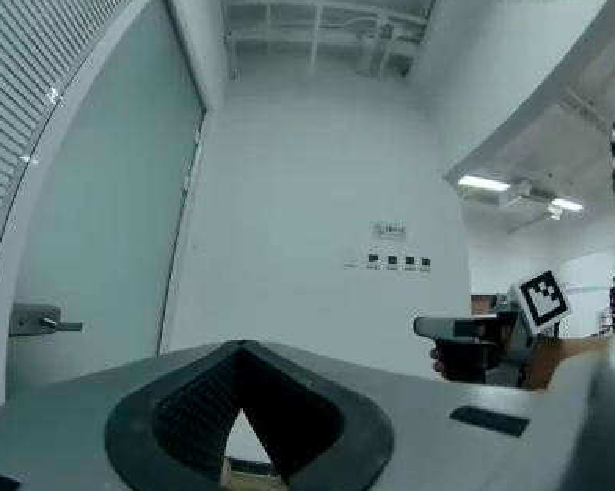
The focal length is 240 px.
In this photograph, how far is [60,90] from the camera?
0.255m

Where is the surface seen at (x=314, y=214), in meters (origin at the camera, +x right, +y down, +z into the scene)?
(0.049, -0.203, 1.566)

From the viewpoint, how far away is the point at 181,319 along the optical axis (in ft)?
4.113

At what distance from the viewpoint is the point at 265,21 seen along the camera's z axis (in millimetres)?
1437

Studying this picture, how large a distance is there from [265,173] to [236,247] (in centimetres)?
56.1

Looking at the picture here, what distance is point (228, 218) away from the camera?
4.775ft

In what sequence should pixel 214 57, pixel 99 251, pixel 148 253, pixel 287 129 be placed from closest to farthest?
pixel 99 251 < pixel 148 253 < pixel 214 57 < pixel 287 129

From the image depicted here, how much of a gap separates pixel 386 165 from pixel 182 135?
1.425 metres

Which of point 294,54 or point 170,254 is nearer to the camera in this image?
point 170,254

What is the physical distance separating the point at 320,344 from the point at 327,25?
2416 millimetres

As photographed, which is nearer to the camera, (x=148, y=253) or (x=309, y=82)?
(x=148, y=253)

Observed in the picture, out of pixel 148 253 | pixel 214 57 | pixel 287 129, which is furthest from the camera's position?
pixel 287 129

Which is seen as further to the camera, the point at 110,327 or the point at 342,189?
the point at 342,189

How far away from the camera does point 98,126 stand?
0.443 meters

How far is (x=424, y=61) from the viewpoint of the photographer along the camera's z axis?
1.834 m

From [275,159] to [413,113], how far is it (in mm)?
1347

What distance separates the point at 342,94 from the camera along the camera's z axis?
1.888m

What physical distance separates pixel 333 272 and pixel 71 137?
141.6 centimetres

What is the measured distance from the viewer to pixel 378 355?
4.679 ft

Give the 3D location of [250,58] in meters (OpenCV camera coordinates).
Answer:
(-0.440, -1.814, 1.874)

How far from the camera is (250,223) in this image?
147.5 centimetres

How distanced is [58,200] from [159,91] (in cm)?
68.8

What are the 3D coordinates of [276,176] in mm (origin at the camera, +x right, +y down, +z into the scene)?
(-196, -475, 1588)
